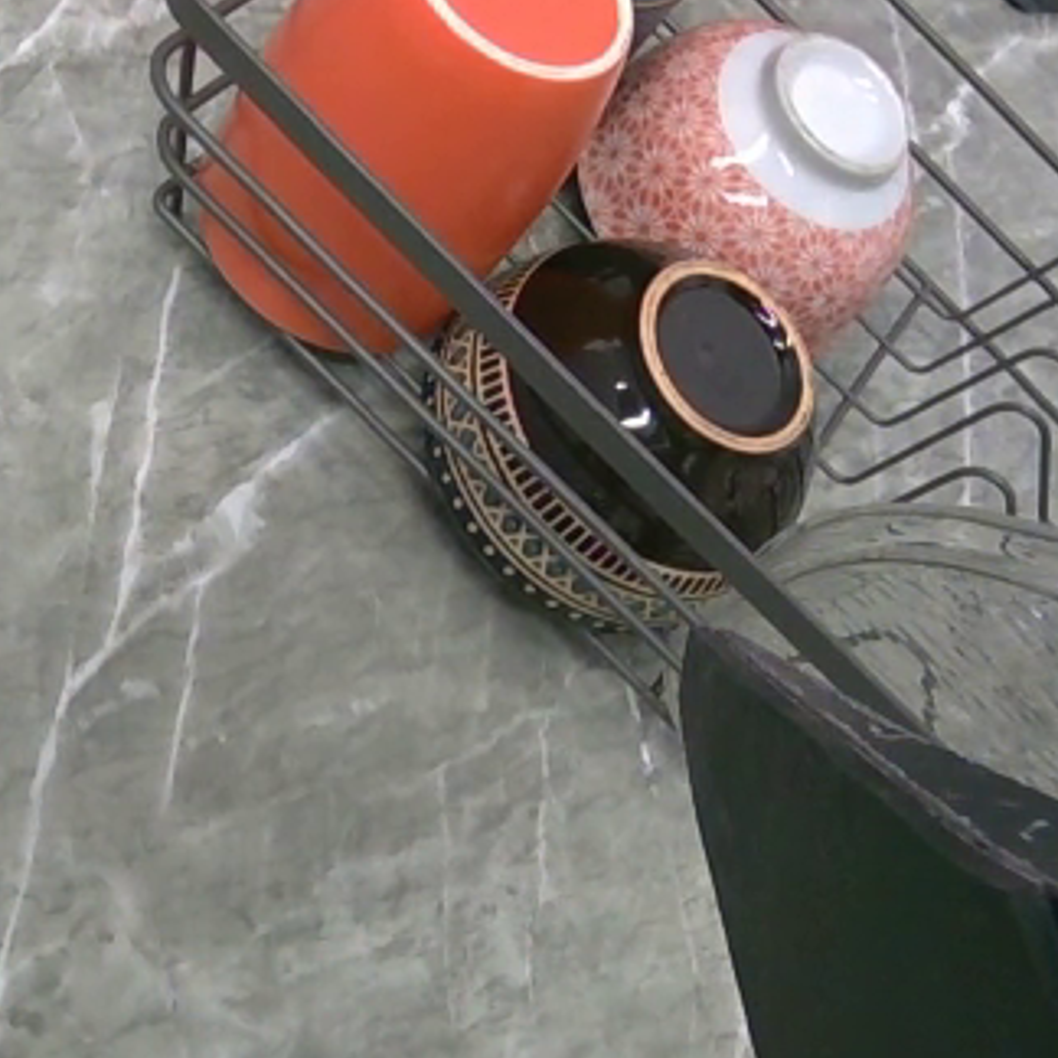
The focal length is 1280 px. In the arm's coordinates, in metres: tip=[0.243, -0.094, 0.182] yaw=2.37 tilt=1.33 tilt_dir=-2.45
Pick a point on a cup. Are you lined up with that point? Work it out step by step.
Cup: at (458, 40)
Spot straight below the gripper: (45, 855)
Offset right in the image ≈ 0.042 m
Offset up in the image ≈ 0.147 m
Image right, in the arm's axes = (cos(yaw), sin(yaw)) = (cos(2.37), sin(2.37)) = (-0.717, 0.697)
Image up, in the arm's axes = (-sin(yaw), cos(yaw)) = (-0.697, -0.717)
Move = offset right × image right + offset up × image up = 0.042 × (-0.717, 0.697) + 0.147 × (-0.697, -0.717) = (-0.133, -0.076) m
New position = tip + move = (0.243, -0.094) + (-0.133, -0.076) = (0.110, -0.170) m
Length of the move = √((-0.133)² + (-0.076)²) = 0.153 m
Lined up (within 0.02 m)? 0.153 ≥ 0.02, so no
